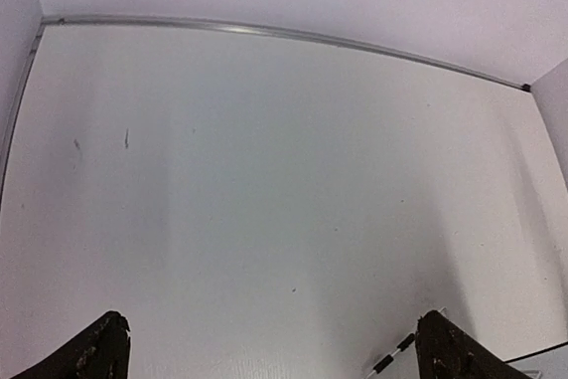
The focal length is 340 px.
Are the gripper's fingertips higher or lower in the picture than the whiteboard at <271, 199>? Lower.
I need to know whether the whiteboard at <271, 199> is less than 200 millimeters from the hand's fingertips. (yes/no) No.
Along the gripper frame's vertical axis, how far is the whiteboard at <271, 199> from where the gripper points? 127 millimeters down.
